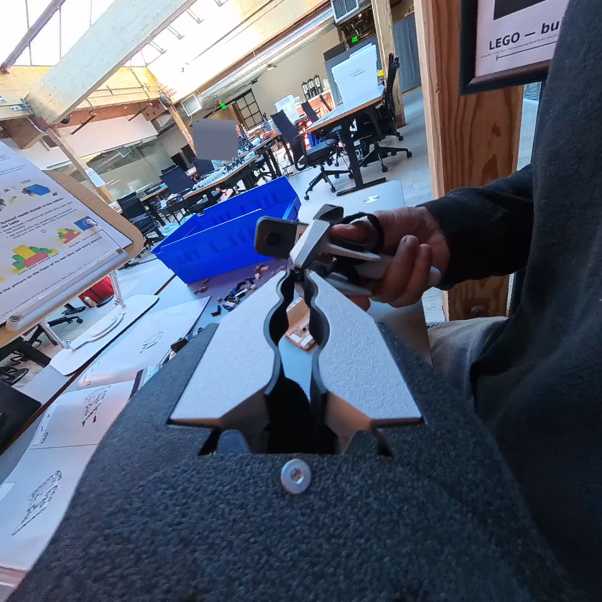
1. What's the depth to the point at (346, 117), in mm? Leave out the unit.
2469
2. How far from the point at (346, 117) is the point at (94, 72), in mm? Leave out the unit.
5322
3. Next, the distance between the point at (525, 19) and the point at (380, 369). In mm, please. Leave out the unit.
599
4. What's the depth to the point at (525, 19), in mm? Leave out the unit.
366
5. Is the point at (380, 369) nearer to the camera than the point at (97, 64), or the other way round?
point at (380, 369)
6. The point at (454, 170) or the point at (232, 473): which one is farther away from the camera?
point at (454, 170)
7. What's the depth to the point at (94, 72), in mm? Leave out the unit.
4631
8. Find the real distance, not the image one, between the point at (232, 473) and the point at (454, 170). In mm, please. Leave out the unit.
832
